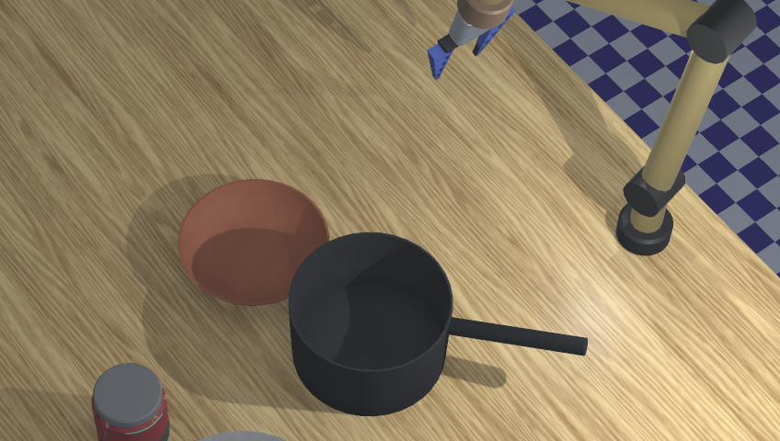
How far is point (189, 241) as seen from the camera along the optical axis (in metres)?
2.58

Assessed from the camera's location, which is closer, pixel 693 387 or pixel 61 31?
pixel 693 387

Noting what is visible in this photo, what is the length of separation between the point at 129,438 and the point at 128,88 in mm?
581

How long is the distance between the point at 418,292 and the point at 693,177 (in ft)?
3.71

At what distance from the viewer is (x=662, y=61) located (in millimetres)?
3690

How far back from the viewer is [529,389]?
2.50 metres

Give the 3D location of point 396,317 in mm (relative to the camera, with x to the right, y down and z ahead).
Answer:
(9, 123, 2544)

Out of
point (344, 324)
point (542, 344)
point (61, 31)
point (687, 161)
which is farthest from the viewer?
point (687, 161)

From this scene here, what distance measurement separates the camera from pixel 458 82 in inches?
108.91

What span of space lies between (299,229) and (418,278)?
0.606 ft

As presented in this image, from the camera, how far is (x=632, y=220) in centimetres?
259.2

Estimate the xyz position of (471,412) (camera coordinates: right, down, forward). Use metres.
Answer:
(0.101, 0.238, 2.474)

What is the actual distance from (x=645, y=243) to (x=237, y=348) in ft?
1.77

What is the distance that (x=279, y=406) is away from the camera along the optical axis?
8.110 feet

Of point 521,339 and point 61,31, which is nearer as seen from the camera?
point 521,339

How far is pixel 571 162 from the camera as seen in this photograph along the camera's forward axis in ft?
8.84

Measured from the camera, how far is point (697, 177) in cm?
354.3
